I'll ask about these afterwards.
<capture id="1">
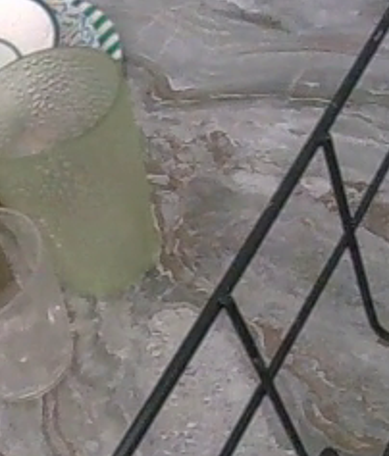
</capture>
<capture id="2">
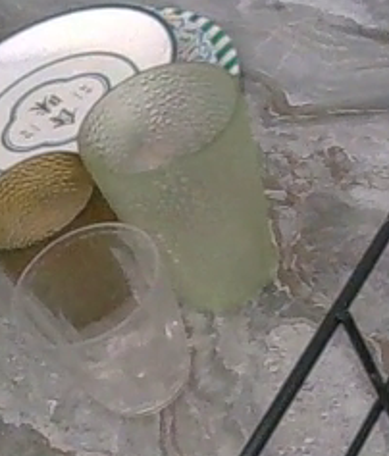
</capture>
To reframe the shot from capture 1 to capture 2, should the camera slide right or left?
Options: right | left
left
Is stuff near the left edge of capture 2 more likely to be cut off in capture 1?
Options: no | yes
yes
